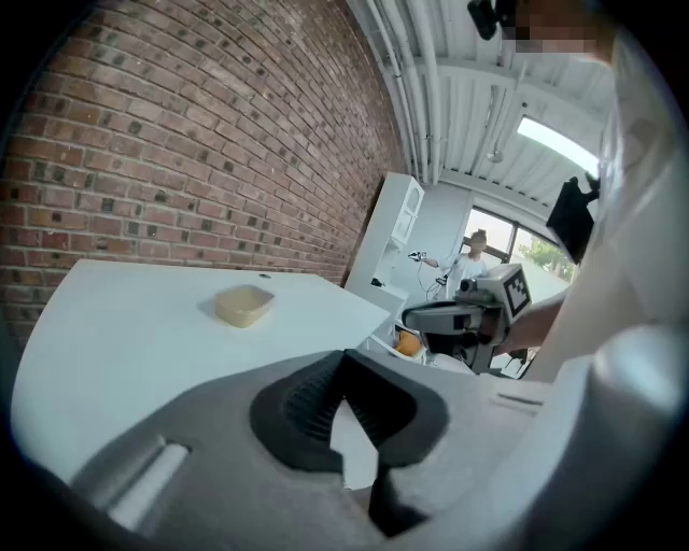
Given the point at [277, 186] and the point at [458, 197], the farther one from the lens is the point at [458, 197].
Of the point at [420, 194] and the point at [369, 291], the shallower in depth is the point at [369, 291].
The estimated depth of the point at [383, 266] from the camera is 1.94 m.
